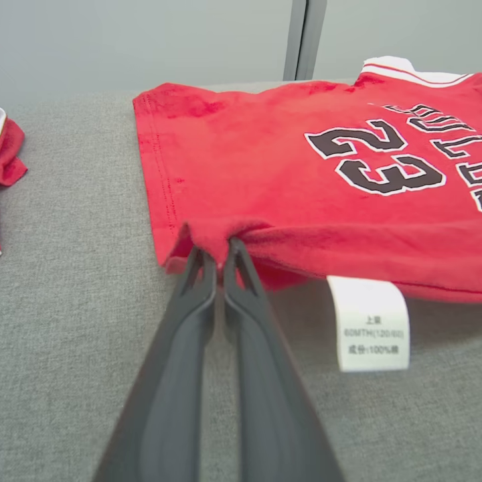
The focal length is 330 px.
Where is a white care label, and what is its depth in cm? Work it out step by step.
Pixel: (369, 324)
Edges: (365, 279), (377, 370)
Size in pixels = sqrt((377 - 365)^2 + (370 - 279)^2) = 92 px
True size ≈ 3.0 cm
Distance from the camera = focal length * true size / size in pixels = 330 * 3.0 / 92 = 10.8 cm
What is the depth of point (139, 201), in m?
0.233
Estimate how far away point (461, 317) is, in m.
0.172
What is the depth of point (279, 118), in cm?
30.3
